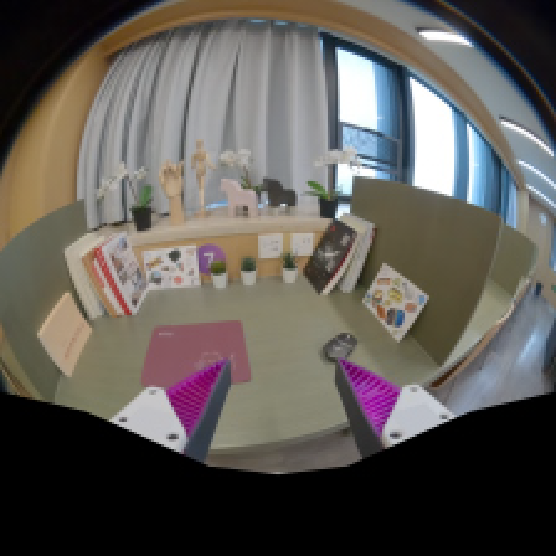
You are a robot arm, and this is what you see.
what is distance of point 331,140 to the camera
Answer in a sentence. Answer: That's 1.116 meters.
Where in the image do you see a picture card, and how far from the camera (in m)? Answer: 395,304, 0.553 meters
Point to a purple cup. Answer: No purple cup in view, so I can't say.
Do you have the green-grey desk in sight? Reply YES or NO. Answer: YES
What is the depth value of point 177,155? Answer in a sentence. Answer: Its depth is about 0.840 meters.
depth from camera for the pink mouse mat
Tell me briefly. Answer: Roughly 0.484 meters from the viewpoint.
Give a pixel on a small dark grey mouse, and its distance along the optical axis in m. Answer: 343,346, 0.476 meters
